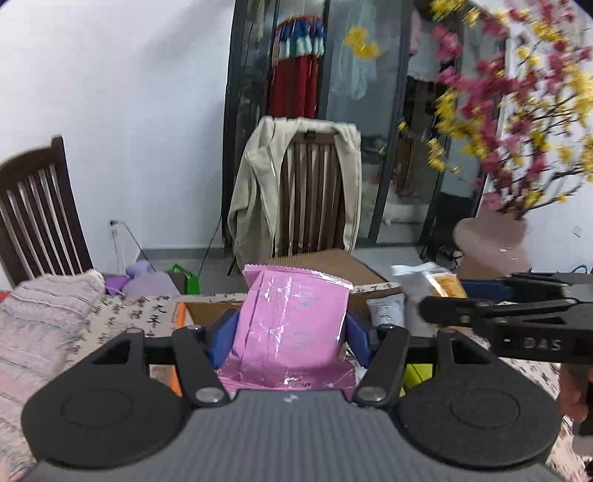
> Depth estimate for the point at 175,159, please. Answer in mm.
The point at 175,159 sits about 1381 mm away.
> What's the spatial distance between the point at 263,154 and the point at 211,175, in mm?
Approximately 686 mm.
> Depth order question: does the point at 263,154 come after the point at 211,175 going away from the camera? Reply YES or NO.
NO
> Please report the distance between the lens and the point at 113,149. Answer in mm.
1079 mm, roughly.
> Can you tell if the point at 288,322 is more than 200 mm away from the camera? Reply YES or NO.
NO
> Of the point at 316,54 and the point at 202,119, which has the smaller depth?
The point at 316,54, by the look of it.
> If you stretched a string from the point at 288,322 straight to the point at 202,119, how long would it be, in mm?
My estimate is 1488 mm.
> How far apart are the point at 316,54 and the point at 175,159 in real space, point to point, in mm?
Roughly 917 mm in a straight line.
